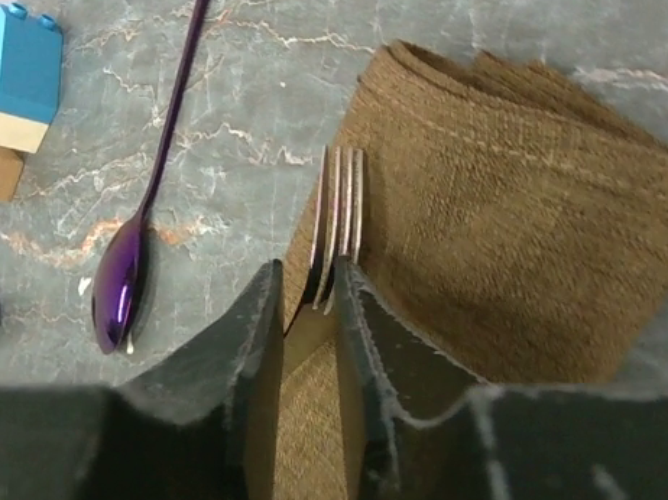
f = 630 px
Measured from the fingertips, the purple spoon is 126 millimetres away.
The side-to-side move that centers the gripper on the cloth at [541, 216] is 45 millimetres right.
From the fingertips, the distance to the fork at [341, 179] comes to 23 millimetres.
